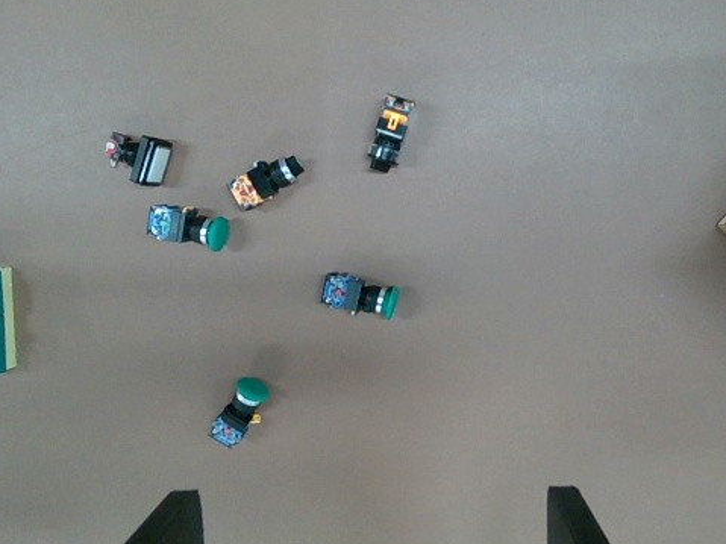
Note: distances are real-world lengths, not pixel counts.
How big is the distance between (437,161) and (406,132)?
0.144 feet

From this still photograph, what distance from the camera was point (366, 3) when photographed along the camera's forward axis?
1.984 ft

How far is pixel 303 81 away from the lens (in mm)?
626

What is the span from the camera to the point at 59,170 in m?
0.677

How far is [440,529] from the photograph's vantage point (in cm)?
69.0

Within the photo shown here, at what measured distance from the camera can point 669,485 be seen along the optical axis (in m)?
0.644

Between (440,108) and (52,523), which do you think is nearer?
(440,108)

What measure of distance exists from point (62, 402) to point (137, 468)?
118mm

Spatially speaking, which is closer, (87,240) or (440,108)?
(440,108)

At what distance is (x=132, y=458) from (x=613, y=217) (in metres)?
0.625

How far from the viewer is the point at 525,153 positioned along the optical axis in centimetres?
60.7

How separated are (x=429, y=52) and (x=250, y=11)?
0.190 meters

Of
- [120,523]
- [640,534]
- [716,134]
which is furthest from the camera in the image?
[120,523]

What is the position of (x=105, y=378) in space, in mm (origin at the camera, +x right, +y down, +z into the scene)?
(-302, 125, 713)

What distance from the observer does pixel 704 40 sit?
565 mm

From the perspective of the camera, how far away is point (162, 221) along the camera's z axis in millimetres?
640

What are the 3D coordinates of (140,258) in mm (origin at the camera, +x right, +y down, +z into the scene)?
(-249, -15, 682)

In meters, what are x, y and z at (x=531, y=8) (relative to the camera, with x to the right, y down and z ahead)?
(0.170, -0.267, 0.584)

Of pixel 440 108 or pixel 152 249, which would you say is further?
pixel 152 249

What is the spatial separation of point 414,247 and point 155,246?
290mm

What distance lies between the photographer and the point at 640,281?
0.612 meters

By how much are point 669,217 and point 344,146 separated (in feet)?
1.159

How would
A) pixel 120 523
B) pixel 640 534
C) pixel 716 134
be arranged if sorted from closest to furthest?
pixel 716 134, pixel 640 534, pixel 120 523
